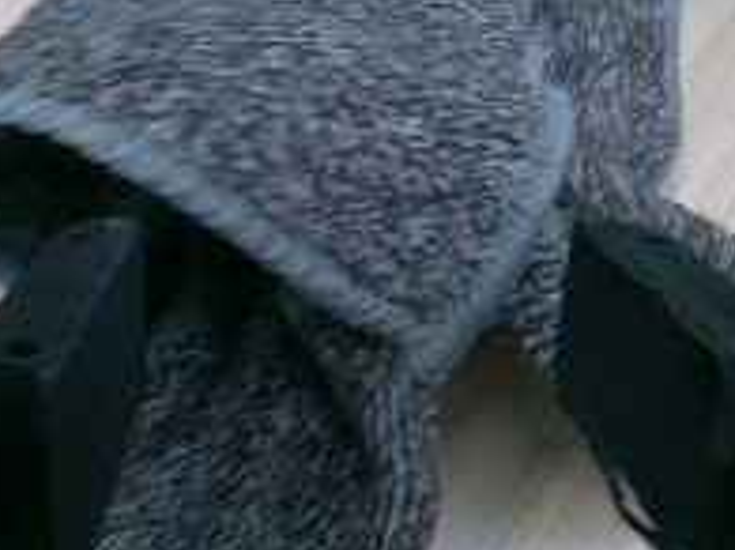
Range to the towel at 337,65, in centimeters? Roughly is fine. 12 centimeters
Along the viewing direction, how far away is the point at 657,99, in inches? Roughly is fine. 8 inches
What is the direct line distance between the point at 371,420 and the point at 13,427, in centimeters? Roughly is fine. 6 centimeters
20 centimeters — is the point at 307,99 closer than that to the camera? Yes
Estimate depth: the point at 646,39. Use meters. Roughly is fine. 0.22 meters
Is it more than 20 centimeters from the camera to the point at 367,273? No
